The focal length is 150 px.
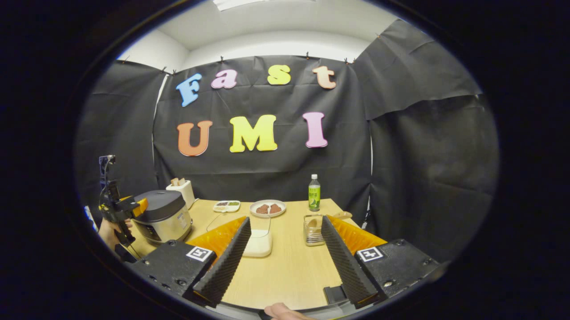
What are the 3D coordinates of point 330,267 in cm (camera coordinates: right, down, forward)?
(12.9, 33.8, 28.4)

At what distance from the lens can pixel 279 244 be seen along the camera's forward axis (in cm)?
42.9

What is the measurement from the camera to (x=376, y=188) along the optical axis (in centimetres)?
95.1

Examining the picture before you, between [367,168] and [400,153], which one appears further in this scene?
[367,168]

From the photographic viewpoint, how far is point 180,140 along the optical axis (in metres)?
0.889

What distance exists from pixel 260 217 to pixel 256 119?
2.485 ft

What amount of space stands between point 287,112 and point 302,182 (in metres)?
0.604

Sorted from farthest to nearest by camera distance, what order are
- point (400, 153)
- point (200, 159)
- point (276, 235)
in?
point (200, 159) > point (400, 153) > point (276, 235)

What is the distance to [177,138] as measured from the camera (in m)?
0.883

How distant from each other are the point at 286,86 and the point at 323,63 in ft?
1.605

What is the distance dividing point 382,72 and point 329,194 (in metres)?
1.135

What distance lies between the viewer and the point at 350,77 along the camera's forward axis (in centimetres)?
96.5

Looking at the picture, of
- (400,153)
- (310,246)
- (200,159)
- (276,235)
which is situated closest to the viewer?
(310,246)

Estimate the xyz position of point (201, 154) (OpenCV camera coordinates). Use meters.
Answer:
(-0.616, -0.067, 0.939)

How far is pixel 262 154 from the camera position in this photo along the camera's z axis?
1.013 meters

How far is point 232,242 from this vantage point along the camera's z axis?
0.285 feet

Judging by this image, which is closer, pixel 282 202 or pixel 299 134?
pixel 282 202

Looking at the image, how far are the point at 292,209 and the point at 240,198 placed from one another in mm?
452

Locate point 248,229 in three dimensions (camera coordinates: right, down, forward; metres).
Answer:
(-0.037, 0.077, 0.129)

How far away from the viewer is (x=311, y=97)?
3.283 ft

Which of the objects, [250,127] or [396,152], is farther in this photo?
[250,127]

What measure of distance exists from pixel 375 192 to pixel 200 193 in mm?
1380

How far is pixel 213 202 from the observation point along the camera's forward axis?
0.841 metres
